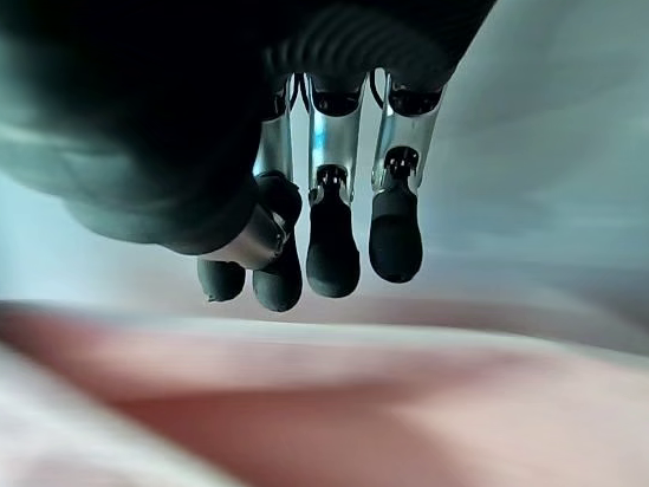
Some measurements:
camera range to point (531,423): 19.3 cm
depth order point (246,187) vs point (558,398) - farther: point (558,398)
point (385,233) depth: 12.3 cm
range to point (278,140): 12.0 cm
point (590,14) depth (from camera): 14.7 cm
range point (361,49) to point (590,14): 12.6 cm
